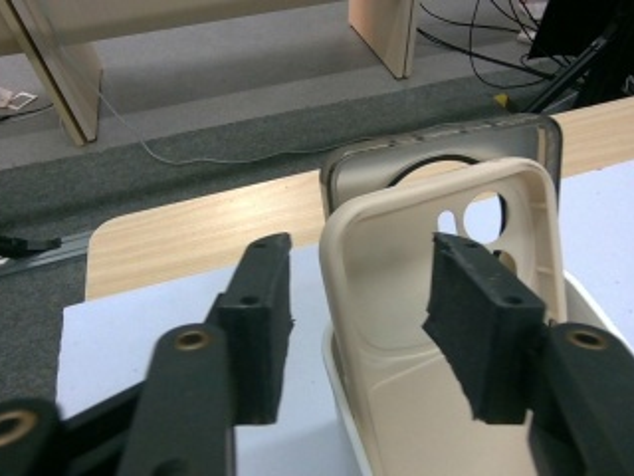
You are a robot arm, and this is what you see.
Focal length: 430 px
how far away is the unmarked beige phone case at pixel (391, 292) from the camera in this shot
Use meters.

around 0.136 meters

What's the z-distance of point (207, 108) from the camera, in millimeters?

around 1662 millimeters

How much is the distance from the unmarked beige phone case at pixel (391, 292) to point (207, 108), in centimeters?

around 167.2 centimeters

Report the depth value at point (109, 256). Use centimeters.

around 33.0 centimeters

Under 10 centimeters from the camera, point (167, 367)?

yes

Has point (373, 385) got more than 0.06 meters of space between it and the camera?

yes

